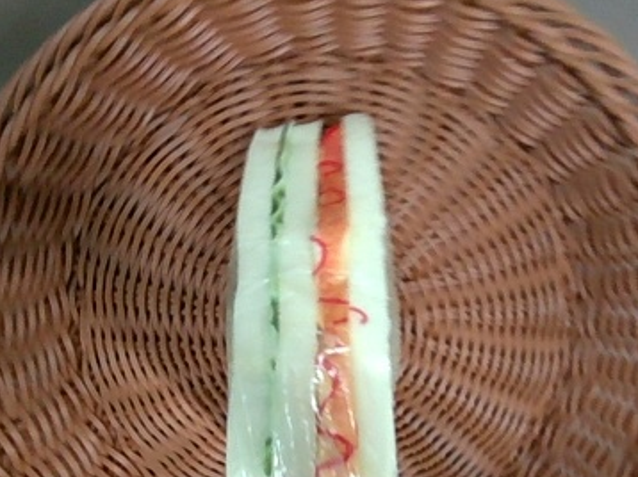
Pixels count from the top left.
Where in the image can you see a sandwich?
(316, 323)
Point to the basket.
(59, 291)
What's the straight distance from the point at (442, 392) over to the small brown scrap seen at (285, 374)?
I'd need a view that shows the small brown scrap, and this one doesn't.
